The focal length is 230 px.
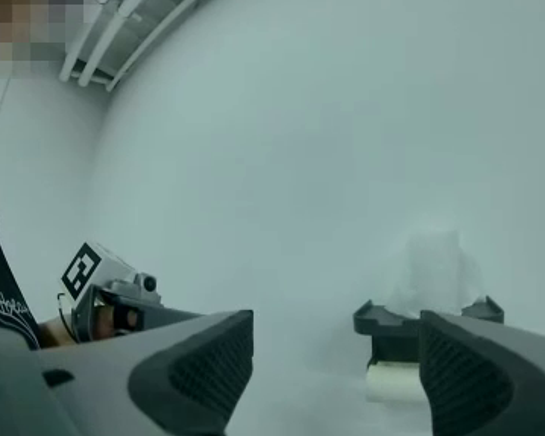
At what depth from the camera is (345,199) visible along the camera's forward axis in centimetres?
36.5

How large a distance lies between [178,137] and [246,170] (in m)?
0.407

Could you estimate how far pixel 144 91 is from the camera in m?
1.204

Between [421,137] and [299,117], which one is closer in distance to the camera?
[421,137]

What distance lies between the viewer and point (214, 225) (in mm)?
565

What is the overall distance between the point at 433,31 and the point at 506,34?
0.144m

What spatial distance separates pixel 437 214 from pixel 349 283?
6.77 inches

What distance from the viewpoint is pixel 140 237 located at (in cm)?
84.7

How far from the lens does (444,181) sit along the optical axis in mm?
267

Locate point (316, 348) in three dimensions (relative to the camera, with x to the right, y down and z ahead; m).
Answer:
(0.066, 0.226, 0.363)

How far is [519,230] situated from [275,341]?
447 mm

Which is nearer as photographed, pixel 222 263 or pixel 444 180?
pixel 444 180

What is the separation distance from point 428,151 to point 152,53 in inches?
74.32

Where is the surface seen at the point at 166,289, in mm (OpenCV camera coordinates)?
(-323, 211, 680)

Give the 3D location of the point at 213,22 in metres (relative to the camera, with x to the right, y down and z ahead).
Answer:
(-0.324, -0.882, 0.873)

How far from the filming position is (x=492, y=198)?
220 millimetres

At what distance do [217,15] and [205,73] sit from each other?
0.417 metres

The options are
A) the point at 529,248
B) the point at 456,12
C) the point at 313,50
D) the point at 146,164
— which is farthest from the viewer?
the point at 146,164

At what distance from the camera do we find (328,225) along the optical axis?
378 mm

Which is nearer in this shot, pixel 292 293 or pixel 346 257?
pixel 346 257

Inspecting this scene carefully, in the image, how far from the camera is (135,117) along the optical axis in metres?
1.189

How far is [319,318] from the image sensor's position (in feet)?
1.204

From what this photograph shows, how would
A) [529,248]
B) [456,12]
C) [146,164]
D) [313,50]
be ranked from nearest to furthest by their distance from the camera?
1. [529,248]
2. [456,12]
3. [313,50]
4. [146,164]
